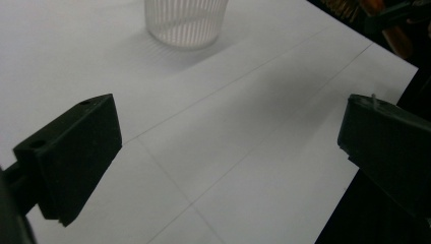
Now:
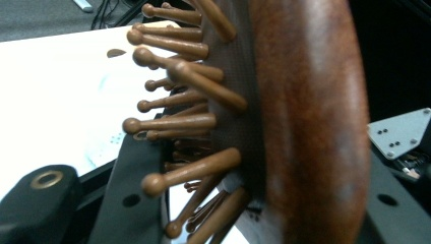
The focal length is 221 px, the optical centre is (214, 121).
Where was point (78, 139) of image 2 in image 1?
[140, 22]
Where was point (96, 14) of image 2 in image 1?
out of view
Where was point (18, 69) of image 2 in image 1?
out of view
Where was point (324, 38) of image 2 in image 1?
out of view
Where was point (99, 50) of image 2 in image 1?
out of view
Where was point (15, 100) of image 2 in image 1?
out of view
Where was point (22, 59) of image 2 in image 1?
out of view
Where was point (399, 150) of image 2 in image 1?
out of view
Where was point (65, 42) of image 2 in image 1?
out of view
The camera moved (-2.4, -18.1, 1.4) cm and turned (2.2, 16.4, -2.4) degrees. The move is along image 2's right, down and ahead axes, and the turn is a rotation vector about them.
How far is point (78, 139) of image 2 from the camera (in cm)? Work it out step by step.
In image 1: (140, 22)
Lens distortion: small
With the camera's turn undone = (140, 22) rotated by (-2.2, -16.4, 2.4) degrees = (67, 13)
Parallax in y = 13 - 139 = -126 px
Pixels from centre = 13 - 121 = -108 px
Depth = (focal length * move down - pixels from centre * move ahead) / parallax = (221 * (-18.1) - (-108) * 1.4) / (-126) = (-4000.1 - (-151.2)) / (-126) = -3848.9 / (-126) = 30.5 cm
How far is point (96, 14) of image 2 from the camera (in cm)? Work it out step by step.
In image 1: out of view, so can't triangulate
Estimated depth ≈ 133.7 cm
